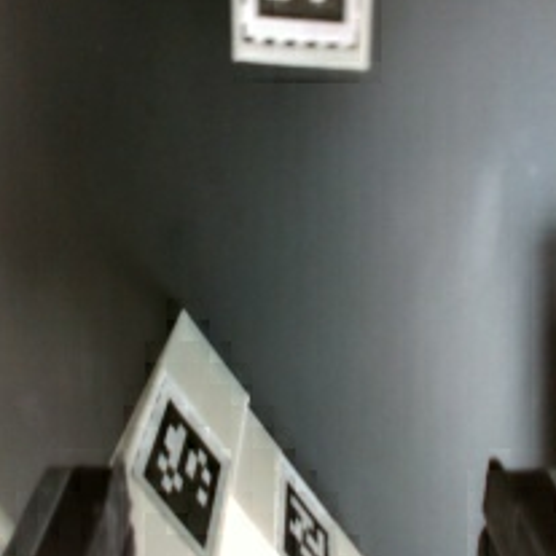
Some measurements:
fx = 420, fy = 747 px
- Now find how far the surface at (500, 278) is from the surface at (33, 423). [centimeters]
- The distance is about 17.1 centimeters.
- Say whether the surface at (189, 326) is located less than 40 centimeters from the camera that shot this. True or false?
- true
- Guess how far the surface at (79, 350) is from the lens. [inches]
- 6.1 inches, roughly.
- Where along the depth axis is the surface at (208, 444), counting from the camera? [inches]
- Depth: 5.1 inches.
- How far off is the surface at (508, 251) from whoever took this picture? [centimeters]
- Maybe 13.1 centimeters.
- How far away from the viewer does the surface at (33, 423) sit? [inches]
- Close to 6.5 inches.
